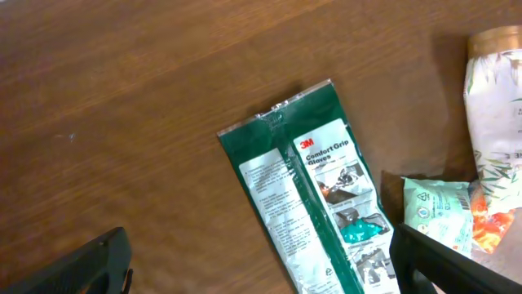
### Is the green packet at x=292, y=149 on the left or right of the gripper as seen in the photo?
right

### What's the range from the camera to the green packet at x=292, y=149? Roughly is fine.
12 in

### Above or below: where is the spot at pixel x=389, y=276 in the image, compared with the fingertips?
below

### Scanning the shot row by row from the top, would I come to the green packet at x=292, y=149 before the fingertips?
yes

